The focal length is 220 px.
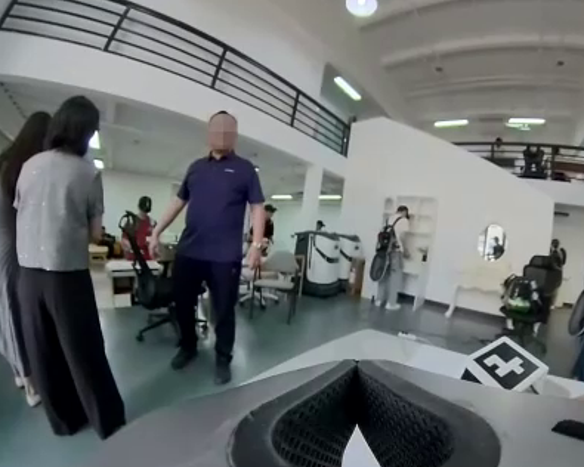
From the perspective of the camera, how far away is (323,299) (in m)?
3.50

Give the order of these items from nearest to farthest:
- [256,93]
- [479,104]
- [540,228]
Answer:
[540,228]
[256,93]
[479,104]

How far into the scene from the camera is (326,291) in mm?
3589

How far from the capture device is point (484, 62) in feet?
12.21

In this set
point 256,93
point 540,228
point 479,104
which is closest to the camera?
point 540,228

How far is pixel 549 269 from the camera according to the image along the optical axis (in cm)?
161.1

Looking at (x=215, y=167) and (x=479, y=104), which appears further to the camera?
(x=479, y=104)

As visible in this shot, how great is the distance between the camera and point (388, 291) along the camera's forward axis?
3.21m

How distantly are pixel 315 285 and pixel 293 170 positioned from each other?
9.633 feet

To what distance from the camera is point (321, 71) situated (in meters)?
4.39

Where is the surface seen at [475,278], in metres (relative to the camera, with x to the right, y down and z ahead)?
(2.852, 0.689, 2.717)

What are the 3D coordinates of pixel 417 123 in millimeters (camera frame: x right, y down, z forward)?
(4482, -4304, 7143)

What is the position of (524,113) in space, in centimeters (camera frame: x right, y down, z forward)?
(691.8, -414.8, 424.4)

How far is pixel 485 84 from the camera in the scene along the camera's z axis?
4.24 meters

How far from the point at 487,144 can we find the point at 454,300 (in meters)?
3.87

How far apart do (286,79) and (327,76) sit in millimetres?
2855

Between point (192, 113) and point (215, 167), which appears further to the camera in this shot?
point (192, 113)

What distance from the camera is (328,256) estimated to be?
3631mm

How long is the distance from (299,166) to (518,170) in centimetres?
523.9

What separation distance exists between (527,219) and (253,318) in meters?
4.32

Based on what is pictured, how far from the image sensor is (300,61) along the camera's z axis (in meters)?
4.01

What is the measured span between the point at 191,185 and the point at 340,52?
5227 millimetres

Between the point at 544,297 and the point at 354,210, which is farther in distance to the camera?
the point at 354,210
